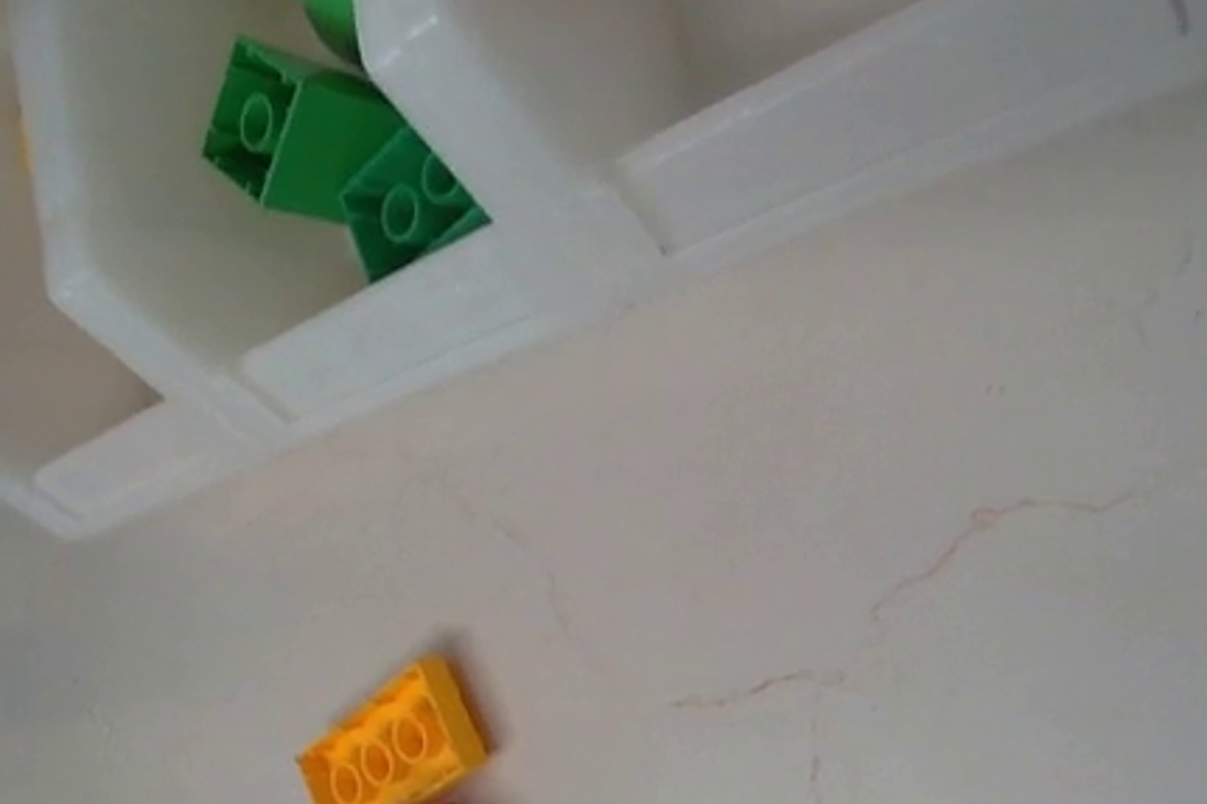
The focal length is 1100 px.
Someone sees this photo directly on a screen. Which half, left or right, should they look at to find the orange lego at (410, 743)?
A. right
B. left
B. left
Would the green brick at (298, 127) be cut away before the middle if you cropped the photo bit by bit from its right side?
A. no
B. yes
A. no
